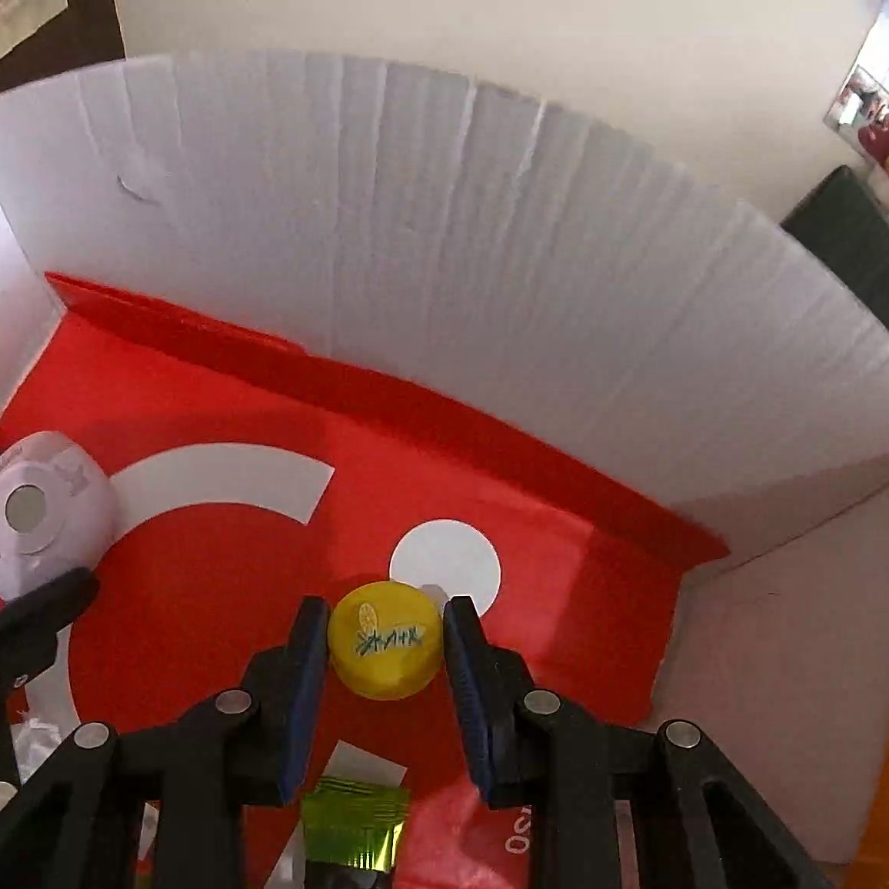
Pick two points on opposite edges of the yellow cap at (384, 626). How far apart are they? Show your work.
Physical size ~ 3.0 cm
Endpoints: (383, 581), (387, 701)
Size in the image = sqrt((387 - 383)**2 + (701 - 581)**2) = 120 px
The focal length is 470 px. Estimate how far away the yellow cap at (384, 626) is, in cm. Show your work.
Distance = focal length * physical size / size in the image = 470 * 3.0 / 120 = 11.8 cm
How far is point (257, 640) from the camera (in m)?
0.130
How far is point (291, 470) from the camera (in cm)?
14.7
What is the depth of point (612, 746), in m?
0.067
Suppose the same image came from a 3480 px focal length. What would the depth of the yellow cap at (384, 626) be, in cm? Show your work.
Distance = focal length * physical size / size in the image = 3480 * 3.0 / 120 = 87.0 cm
